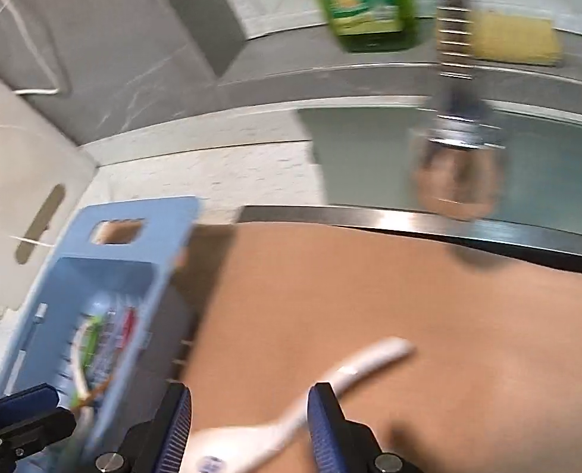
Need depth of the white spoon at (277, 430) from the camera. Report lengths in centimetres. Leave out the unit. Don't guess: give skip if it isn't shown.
19.8

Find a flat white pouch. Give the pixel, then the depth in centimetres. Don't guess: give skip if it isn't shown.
skip

